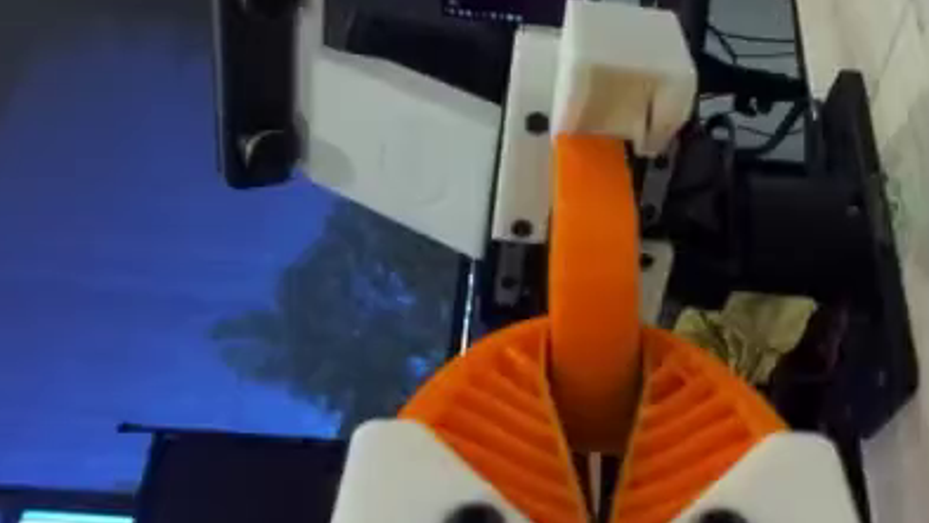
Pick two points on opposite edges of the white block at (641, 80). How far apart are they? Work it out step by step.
True size ≈ 3.5 cm
Opposite edges: (559, 68), (695, 89)
Size in pixels = sqrt((695 - 559)^2 + (89 - 68)^2) = 138 px
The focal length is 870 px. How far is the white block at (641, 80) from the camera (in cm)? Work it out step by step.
Distance = focal length * true size / size in pixels = 870 * 3.5 / 138 = 22.1 cm
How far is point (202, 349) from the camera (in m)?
2.382
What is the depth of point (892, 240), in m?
0.426
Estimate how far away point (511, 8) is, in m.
2.138
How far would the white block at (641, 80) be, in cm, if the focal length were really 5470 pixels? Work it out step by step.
Distance = focal length * true size / size in pixels = 5470 * 3.5 / 138 = 138.7 cm
